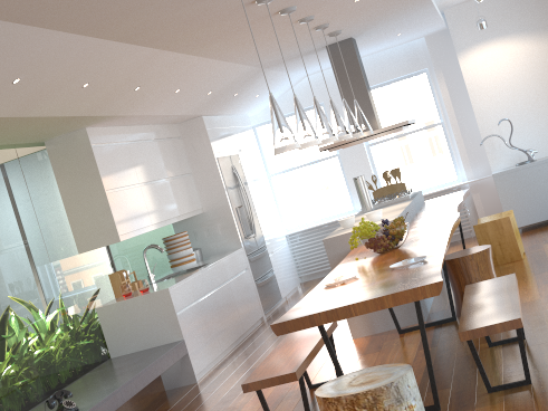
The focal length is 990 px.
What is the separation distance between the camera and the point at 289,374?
5344mm

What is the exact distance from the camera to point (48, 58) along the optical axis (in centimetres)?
562

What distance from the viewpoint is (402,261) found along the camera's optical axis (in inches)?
229

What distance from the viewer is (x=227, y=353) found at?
9037 millimetres

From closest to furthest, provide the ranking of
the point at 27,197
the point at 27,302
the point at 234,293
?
the point at 27,302 < the point at 27,197 < the point at 234,293

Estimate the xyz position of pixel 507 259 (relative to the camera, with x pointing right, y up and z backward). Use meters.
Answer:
(2.18, -0.51, -9.54)

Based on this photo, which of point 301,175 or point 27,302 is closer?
point 27,302

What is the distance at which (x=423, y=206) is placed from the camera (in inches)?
399

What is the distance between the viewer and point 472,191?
12374mm

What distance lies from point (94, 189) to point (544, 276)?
375 centimetres

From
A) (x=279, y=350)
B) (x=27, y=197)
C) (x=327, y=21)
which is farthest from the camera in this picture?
(x=327, y=21)

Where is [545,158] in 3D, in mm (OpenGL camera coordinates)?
(3050, 534, -11513)

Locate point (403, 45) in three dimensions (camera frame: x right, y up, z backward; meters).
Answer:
(1.59, 1.98, -12.47)

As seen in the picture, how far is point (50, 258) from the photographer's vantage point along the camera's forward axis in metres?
7.67

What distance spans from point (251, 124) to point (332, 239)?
17.3 ft

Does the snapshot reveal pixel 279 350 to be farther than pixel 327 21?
No

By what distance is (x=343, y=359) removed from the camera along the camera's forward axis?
730cm

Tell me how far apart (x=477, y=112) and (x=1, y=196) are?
6457mm

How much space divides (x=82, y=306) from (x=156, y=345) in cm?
70

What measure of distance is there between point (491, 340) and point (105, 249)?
367 centimetres

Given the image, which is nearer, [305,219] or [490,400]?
[490,400]

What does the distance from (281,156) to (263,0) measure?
681cm

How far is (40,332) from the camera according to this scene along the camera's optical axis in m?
7.18
